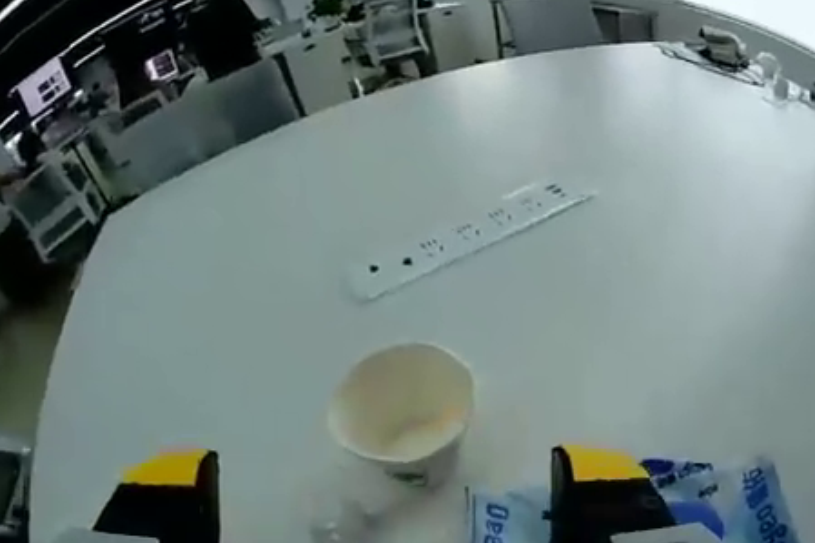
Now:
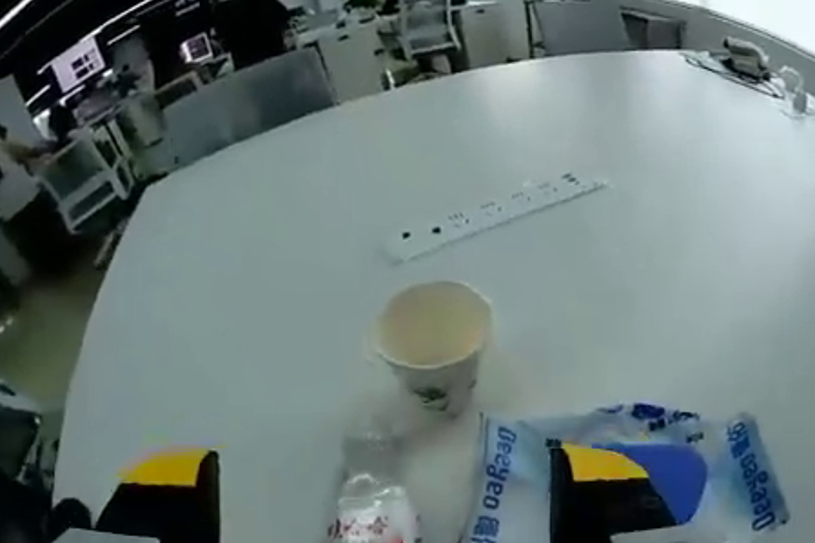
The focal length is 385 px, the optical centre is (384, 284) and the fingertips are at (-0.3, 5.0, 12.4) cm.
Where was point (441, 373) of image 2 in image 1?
[417, 463]
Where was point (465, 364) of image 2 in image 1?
[445, 448]
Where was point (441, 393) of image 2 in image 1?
[419, 475]
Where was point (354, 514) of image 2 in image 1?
out of view
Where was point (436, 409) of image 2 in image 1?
[414, 486]
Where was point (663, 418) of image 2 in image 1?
[673, 472]
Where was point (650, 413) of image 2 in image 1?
[659, 468]
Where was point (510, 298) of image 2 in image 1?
[491, 342]
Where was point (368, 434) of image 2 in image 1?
[337, 524]
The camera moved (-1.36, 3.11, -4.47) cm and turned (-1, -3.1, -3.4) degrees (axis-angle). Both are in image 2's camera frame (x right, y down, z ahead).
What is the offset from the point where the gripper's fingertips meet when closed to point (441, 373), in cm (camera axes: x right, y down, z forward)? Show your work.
Match in image 1: (417, 463)
Lens distortion: too large to triangulate
Depth by eye ≈ 20.9 cm
Right of the camera = (x - centre x) × depth / focal length = (441 - 384) × 20.9 / 385 = 3.1 cm
Down from the camera = (y - centre y) × depth / focal length = (373 - 284) × 20.9 / 385 = 4.8 cm
Offset = (right, down, depth) - fingertips = (3.1, 4.8, 20.9) - (-0.3, 5.0, 12.4) = (3.4, -0.2, 8.5) cm
Between the fingers? no
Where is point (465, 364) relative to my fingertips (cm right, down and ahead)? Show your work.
Match in image 1: (445, 448)
Lens distortion: too large to triangulate
Depth by eye ≈ 21.0 cm
Right of the camera ≈ 4.6 cm
Down from the camera ≈ 4.5 cm
Offset = (right, down, depth) - fingertips = (4.6, 4.5, 21.0) - (-0.3, 5.0, 12.4) = (4.9, -0.5, 8.6) cm
Between the fingers? no
